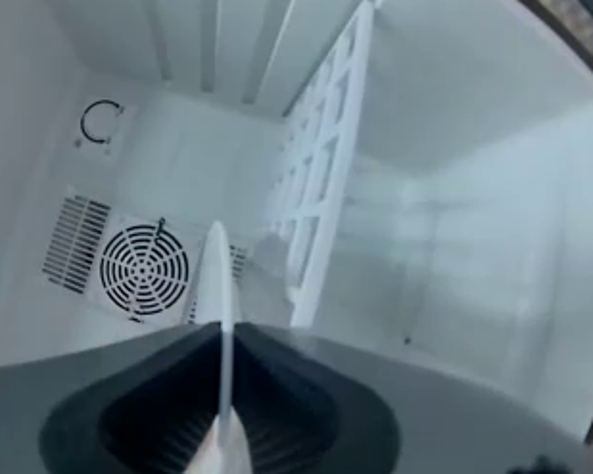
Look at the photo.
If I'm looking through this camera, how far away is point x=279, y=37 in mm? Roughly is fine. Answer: 154
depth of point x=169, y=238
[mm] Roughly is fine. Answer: 241
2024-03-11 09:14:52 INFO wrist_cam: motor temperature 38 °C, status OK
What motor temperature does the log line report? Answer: 38 °C
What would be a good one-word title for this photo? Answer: Interior
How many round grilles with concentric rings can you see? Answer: Just one
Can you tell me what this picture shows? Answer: It shows the pale interior of what looks like a fridge or freezer, with vents on the back wall, a white grid-like piece, and a dark gripper part in the foreground.
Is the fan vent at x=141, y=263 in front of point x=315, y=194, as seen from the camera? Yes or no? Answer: no
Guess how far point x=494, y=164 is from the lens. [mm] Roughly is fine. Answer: 225
